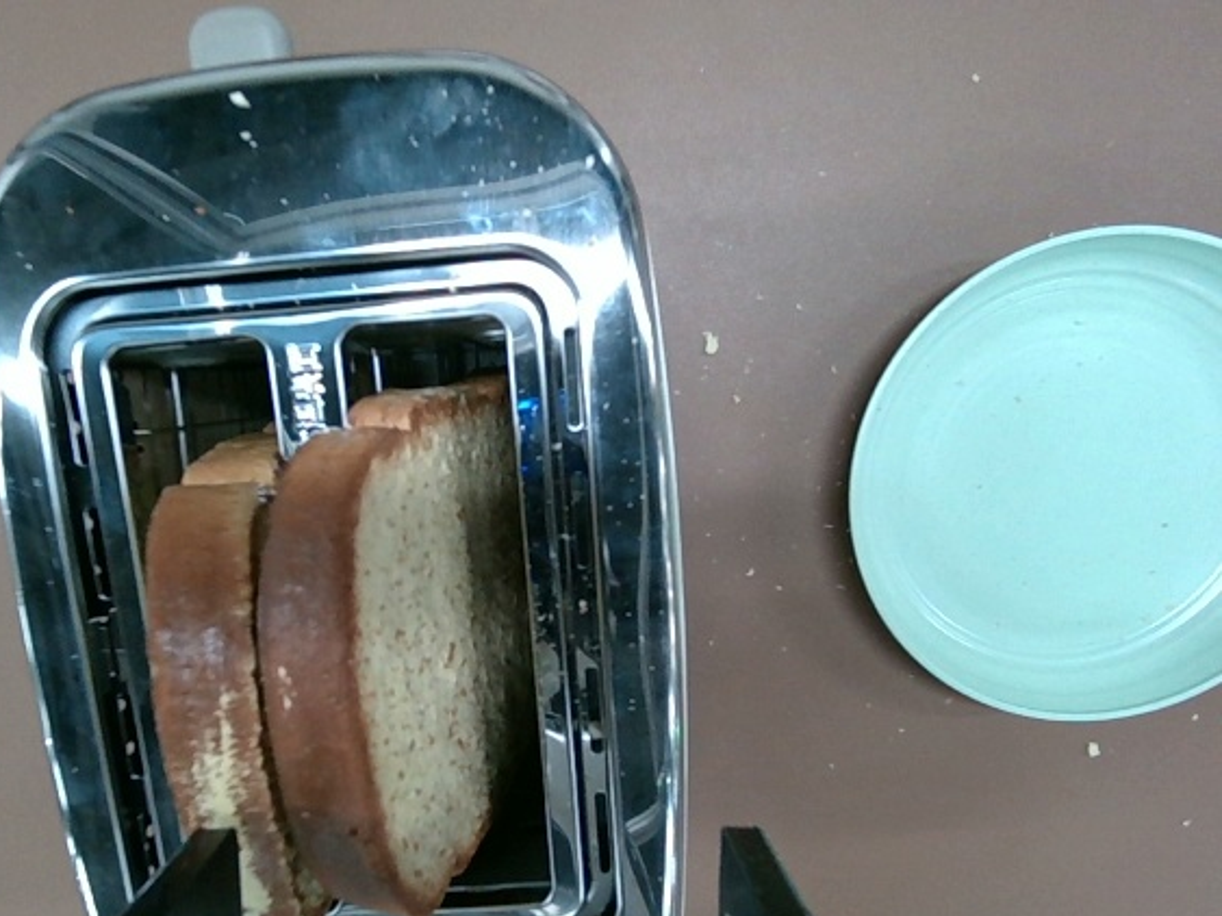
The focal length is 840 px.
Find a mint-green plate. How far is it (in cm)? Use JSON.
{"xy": [1036, 467], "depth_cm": 35.0}
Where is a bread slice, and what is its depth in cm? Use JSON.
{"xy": [393, 584], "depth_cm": 16.1}
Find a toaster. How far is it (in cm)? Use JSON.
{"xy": [231, 250], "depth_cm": 17.5}
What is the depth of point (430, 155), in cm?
17.0
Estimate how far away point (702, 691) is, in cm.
38.0
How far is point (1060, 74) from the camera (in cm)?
32.7
